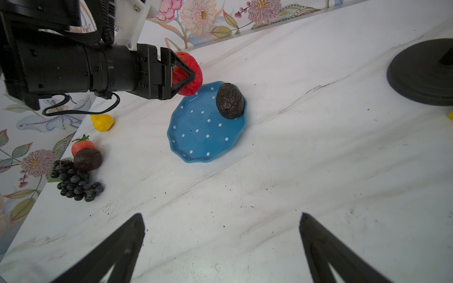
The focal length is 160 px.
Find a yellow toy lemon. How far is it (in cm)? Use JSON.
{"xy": [102, 122], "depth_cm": 49.0}
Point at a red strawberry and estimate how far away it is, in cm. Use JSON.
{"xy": [82, 144], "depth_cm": 46.6}
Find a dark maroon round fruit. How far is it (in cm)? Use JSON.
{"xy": [87, 159], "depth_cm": 42.7}
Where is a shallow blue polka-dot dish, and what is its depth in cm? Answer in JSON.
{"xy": [196, 137], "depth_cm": 36.0}
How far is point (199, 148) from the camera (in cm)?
34.4
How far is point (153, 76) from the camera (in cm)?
21.5
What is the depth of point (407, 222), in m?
0.192
